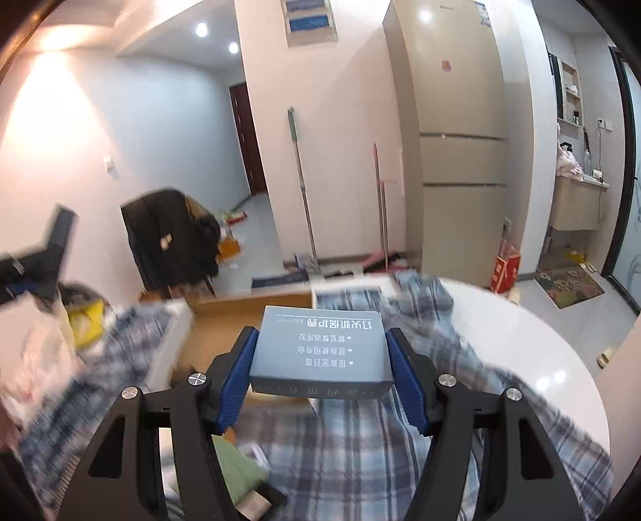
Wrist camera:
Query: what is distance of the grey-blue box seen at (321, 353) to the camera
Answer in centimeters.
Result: 10.3
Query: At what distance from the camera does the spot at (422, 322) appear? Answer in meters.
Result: 0.307
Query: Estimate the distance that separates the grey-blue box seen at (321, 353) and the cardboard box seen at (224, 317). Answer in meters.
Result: 0.345
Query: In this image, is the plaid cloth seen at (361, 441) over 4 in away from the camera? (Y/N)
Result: Y
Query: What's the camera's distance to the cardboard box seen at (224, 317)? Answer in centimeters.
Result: 40.1
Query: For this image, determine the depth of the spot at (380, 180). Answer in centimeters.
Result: 131.7
